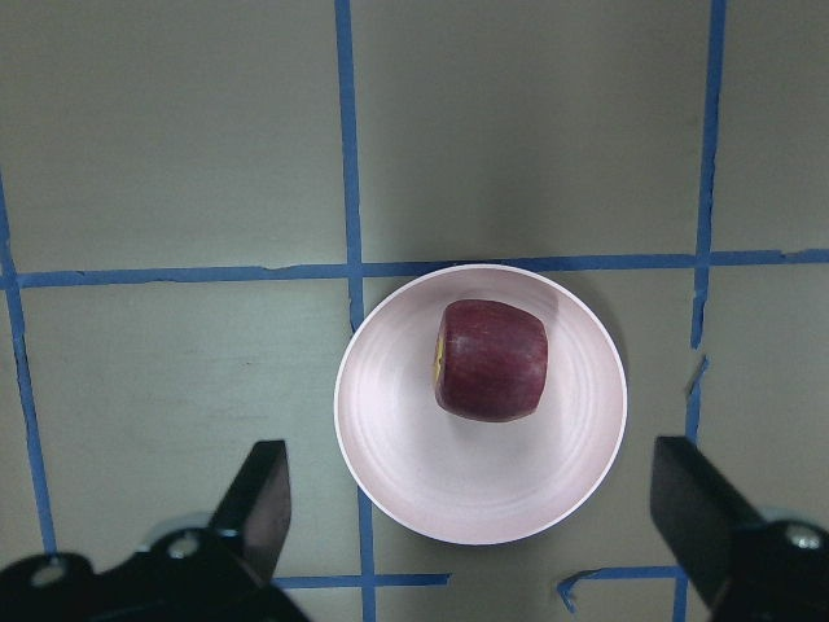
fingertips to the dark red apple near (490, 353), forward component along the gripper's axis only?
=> 18.9 centimeters
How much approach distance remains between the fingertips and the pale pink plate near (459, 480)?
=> 25.7 centimeters
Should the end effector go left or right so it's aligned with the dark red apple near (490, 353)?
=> Right
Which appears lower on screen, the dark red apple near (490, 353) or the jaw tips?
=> The jaw tips
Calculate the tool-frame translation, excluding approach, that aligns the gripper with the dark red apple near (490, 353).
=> 2.2 centimeters right, then 2.6 centimeters down
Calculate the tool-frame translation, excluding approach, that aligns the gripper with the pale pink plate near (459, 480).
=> 0.7 centimeters right, then 14.1 centimeters down
